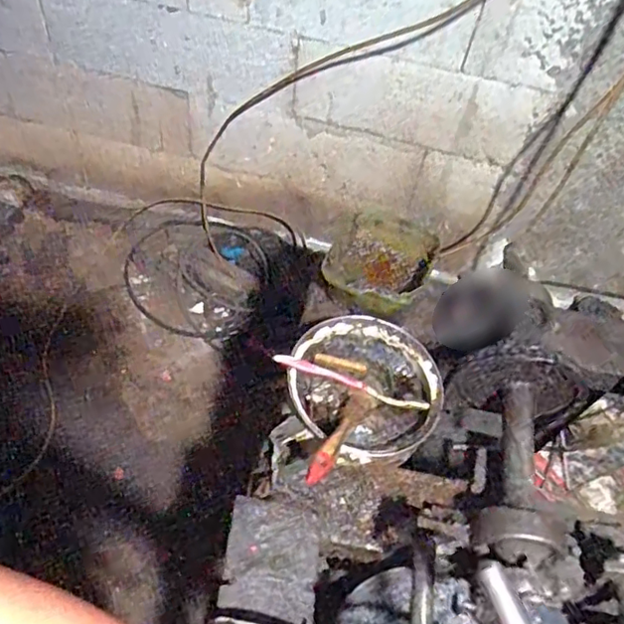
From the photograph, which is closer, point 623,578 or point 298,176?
point 623,578

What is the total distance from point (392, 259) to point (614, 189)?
0.814 m

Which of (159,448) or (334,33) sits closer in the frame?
(334,33)

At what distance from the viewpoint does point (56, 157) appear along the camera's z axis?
1.663 metres

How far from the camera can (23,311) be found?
1610 millimetres

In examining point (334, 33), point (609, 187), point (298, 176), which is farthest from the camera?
point (298, 176)

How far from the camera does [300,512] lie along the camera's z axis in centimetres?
62.8

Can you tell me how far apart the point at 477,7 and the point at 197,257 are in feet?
3.049

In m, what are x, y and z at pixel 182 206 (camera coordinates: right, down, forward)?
(-0.376, -0.307, 1.682)

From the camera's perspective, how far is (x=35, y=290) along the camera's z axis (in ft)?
5.373

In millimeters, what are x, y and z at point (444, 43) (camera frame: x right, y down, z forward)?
(267, -541, 1168)

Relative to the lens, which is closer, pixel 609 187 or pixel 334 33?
pixel 334 33

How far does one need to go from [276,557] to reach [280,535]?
0.023m

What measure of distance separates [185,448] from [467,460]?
88.4 centimetres

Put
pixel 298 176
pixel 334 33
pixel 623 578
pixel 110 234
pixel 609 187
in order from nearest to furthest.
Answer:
pixel 623 578
pixel 334 33
pixel 609 187
pixel 298 176
pixel 110 234

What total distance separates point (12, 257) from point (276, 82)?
94.8 cm

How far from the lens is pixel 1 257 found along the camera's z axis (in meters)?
1.673

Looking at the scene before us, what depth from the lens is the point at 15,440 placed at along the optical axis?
4.655 ft

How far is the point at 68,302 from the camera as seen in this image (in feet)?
5.338

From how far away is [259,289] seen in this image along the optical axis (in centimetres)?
160.0

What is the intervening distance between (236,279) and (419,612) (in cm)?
119.4

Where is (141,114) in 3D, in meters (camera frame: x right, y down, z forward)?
(-0.432, -0.500, 1.468)

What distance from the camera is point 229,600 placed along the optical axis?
56.6 cm
